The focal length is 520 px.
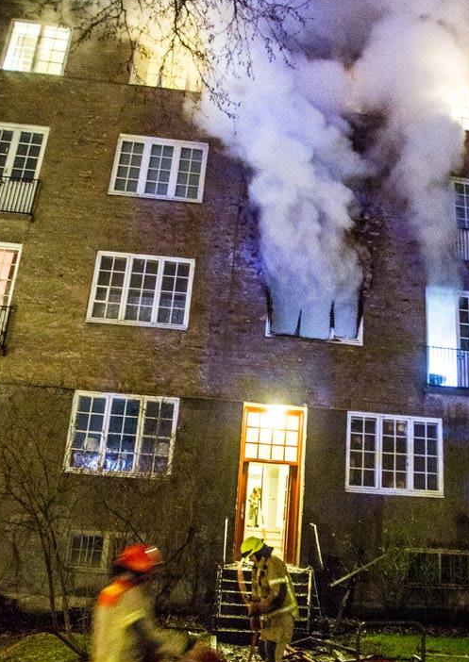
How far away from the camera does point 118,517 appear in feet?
36.6

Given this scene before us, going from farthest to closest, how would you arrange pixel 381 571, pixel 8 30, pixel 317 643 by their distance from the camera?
1. pixel 8 30
2. pixel 381 571
3. pixel 317 643

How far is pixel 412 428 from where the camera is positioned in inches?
484

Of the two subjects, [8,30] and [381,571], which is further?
[8,30]

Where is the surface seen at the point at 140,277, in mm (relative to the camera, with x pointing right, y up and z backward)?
(-2353, 1306, -13471)

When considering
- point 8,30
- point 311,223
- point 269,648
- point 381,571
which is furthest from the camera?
point 8,30

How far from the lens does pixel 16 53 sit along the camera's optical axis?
52.0 ft

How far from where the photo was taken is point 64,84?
15.3 m

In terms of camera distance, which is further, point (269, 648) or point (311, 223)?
point (311, 223)

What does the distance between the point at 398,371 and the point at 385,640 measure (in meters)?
6.30

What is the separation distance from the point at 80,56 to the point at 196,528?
13.3 metres

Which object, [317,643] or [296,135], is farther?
[296,135]

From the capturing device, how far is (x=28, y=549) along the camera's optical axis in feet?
36.3

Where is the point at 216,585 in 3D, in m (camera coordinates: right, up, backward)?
(-0.36, -5.24, -10.25)

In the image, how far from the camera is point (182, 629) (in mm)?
9516

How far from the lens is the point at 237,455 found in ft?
38.5

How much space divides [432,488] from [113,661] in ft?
32.2

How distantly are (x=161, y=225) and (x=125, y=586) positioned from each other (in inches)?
431

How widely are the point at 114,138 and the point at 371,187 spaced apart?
278 inches

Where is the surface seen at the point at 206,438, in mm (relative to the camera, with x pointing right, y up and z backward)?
(-638, -2524, -11864)

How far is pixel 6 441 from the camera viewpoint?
38.7 feet

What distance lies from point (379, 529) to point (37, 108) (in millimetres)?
14114

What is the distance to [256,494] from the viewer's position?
511 inches
